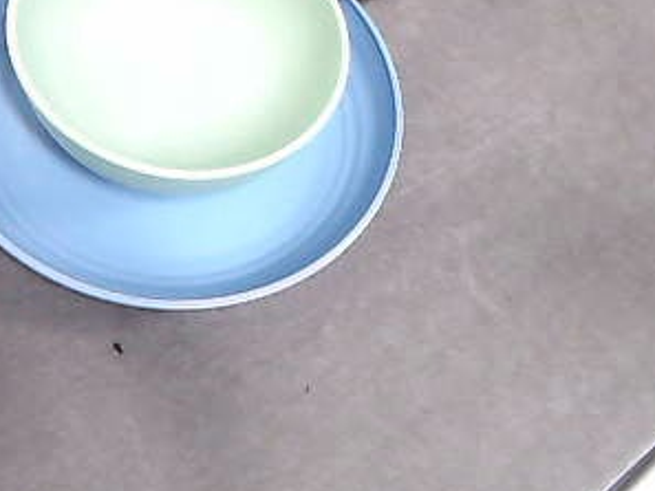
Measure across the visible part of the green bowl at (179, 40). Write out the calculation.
Actual size ≈ 13.7 cm
Edge pixels: (20, 81), (335, 3)
Apparent size = √((335 − 20)² + (81 − 3)²) = 325 px
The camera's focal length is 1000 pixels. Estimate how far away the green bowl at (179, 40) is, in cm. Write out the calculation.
Depth = focal length × actual size / apparent size = 1000 × 13.7 / 325 = 42.2 cm
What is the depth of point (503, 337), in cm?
42.6
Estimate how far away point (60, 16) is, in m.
0.42
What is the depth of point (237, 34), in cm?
45.7
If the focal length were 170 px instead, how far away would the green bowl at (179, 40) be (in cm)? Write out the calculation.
Depth = focal length × actual size / apparent size = 170 × 13.7 / 325 = 7.2 cm
